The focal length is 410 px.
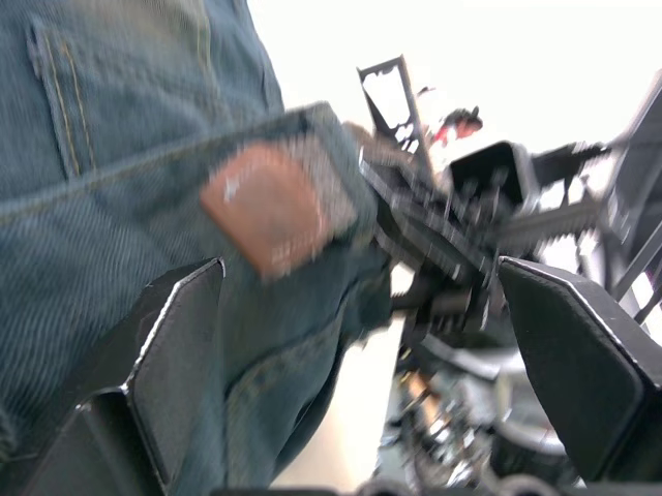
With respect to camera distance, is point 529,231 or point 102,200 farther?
point 529,231

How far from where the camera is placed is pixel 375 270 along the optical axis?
6.82 inches

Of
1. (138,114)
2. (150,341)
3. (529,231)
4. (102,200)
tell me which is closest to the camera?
(150,341)

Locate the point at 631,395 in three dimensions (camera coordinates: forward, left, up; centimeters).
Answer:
(6.0, -4.5, -2.2)

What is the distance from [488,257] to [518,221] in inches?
1.08

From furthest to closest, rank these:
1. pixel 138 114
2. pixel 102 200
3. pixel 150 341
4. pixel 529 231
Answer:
pixel 529 231 > pixel 138 114 > pixel 102 200 > pixel 150 341

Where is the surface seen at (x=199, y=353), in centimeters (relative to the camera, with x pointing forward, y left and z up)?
(8.2, 2.7, -2.1)

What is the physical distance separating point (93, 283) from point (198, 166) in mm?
48

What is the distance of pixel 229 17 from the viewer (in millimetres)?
214

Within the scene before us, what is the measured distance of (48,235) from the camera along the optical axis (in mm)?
81

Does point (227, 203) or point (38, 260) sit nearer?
point (38, 260)

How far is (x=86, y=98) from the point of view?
109mm

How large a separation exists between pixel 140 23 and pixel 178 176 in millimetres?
67

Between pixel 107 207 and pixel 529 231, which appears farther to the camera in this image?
pixel 529 231

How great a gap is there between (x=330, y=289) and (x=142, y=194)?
0.081 metres

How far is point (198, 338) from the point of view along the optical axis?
0.267ft

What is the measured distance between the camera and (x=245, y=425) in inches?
5.53

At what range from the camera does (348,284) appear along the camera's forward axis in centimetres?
17.0

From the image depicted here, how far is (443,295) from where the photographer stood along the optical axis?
16.9 cm

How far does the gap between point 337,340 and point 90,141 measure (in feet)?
0.394

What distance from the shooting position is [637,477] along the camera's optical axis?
0.062 m

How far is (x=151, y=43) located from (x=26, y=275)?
0.105 meters

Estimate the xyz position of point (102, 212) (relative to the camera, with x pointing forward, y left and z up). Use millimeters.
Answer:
(96, 54, 8)
